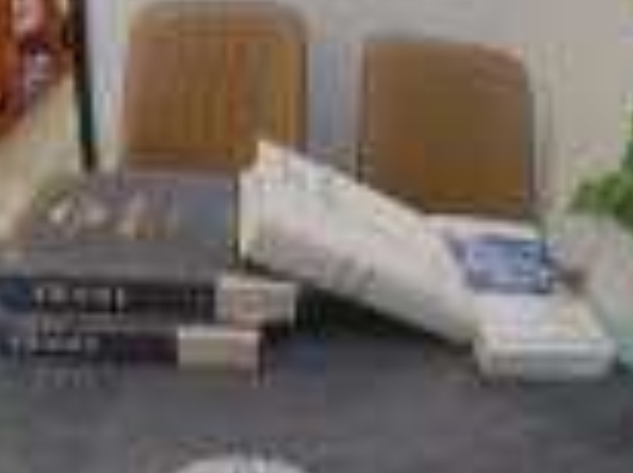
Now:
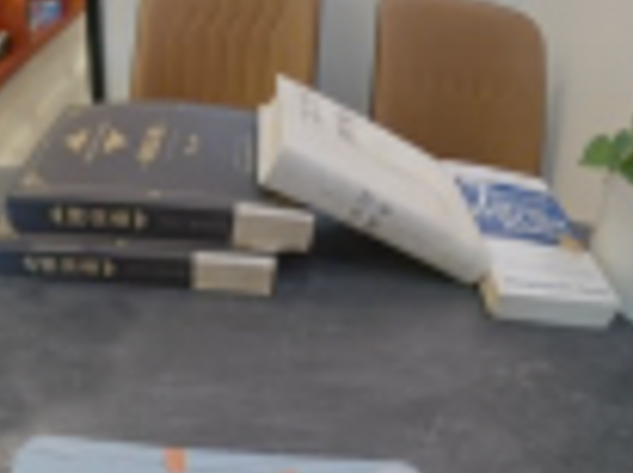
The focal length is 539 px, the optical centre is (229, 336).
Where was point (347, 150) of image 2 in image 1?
[329, 215]
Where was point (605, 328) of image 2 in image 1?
[601, 376]
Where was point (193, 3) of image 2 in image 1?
[179, 61]
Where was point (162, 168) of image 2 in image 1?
[144, 242]
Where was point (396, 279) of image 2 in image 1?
[385, 343]
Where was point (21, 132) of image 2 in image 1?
[15, 193]
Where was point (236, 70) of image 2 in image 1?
[224, 128]
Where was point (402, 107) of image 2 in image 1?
[390, 158]
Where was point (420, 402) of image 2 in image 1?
[412, 471]
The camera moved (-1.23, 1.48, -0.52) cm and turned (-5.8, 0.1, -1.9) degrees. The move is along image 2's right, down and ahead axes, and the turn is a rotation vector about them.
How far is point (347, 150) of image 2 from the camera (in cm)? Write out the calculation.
Match in image 1: (329, 215)
Lens distortion: too large to triangulate
Estimated depth ≈ 40.5 cm
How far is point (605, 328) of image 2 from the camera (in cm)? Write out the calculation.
Match in image 1: (601, 376)
Lens distortion: too large to triangulate
Estimated depth ≈ 42.0 cm
